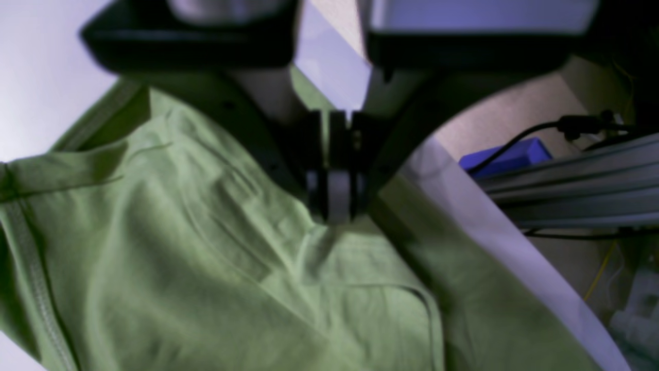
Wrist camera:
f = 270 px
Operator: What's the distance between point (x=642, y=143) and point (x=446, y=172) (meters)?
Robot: 0.210
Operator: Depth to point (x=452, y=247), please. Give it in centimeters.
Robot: 20.8
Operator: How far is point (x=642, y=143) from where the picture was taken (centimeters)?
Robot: 25.8
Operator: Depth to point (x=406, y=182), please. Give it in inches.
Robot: 8.1
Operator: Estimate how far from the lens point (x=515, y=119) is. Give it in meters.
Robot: 1.441
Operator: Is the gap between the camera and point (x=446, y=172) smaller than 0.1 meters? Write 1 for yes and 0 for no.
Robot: 0
